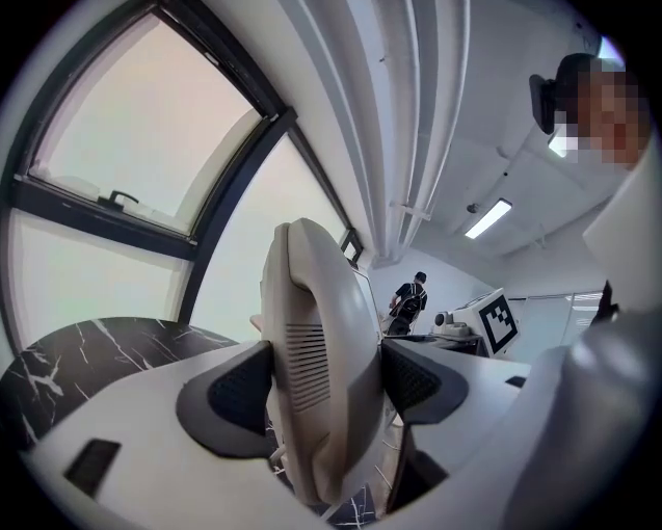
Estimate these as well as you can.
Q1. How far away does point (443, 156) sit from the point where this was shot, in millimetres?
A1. 701 millimetres.

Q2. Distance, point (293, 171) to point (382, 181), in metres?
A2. 0.785 metres.

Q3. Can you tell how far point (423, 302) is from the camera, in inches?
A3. 81.8 inches.

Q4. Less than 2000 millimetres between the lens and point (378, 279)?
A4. No.

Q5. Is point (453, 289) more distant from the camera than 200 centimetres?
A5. Yes.

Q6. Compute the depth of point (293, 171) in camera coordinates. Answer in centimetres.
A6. 98.5 centimetres.

